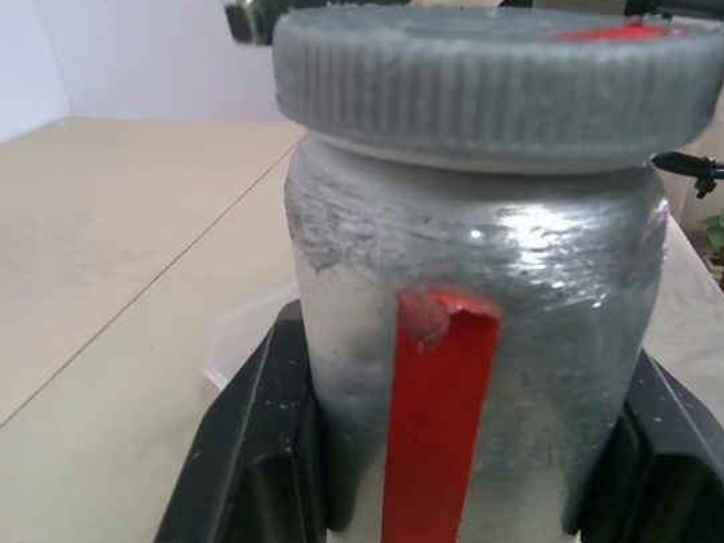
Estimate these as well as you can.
[request] Estimate how far from the lens the spot at (531, 522) is. Answer in centimetres. Roughly is fine.
[reply] 7 cm
[request] How much distance separates the camera from the spot at (709, 298) in centimetres? Roughly is fine.
[reply] 30 cm
[request] Would you say the spot at (703, 474) lies more than 12 cm from where the camera is?
[reply] no
[request] Guess how far the spot at (436, 503) is from the lens. Answer in centimetres. Roughly is fine.
[reply] 6 cm
[request] Taking 4.6 cm as the threshold, is the spot at (636, 535) beyond it from the camera?
[reply] yes
